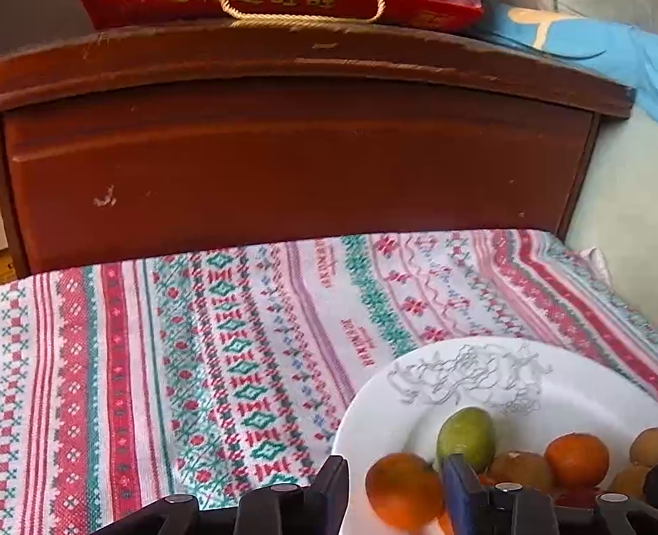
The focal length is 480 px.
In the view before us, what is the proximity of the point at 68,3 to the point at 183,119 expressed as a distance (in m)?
0.474

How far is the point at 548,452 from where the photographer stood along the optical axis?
0.199 meters

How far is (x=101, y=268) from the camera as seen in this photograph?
289 mm

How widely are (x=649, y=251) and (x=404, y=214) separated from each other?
21.7cm

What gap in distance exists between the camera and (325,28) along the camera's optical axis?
0.844ft

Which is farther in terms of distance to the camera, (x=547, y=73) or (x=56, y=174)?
(x=547, y=73)

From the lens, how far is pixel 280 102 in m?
0.286

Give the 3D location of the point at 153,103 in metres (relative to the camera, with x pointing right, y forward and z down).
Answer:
(-0.105, 0.261, -0.098)

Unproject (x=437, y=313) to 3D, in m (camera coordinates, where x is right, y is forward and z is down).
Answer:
(0.074, 0.321, 0.030)

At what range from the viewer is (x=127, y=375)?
0.250 meters

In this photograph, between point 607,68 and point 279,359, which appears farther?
point 607,68

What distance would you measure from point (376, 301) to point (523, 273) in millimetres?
138

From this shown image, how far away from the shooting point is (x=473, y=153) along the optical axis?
1.150 feet

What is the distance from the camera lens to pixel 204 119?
277mm

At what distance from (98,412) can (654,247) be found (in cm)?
42.7

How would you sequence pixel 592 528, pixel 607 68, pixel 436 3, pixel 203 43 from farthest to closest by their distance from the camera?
1. pixel 436 3
2. pixel 607 68
3. pixel 203 43
4. pixel 592 528

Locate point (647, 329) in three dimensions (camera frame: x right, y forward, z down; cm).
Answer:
(24.2, 31.0, 4.0)

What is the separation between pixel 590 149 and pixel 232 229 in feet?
1.046

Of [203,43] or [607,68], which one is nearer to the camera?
[203,43]

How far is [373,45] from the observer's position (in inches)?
10.69

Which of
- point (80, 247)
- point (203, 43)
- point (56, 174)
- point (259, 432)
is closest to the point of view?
point (259, 432)

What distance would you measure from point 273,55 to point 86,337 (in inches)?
7.76

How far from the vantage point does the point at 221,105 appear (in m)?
0.276
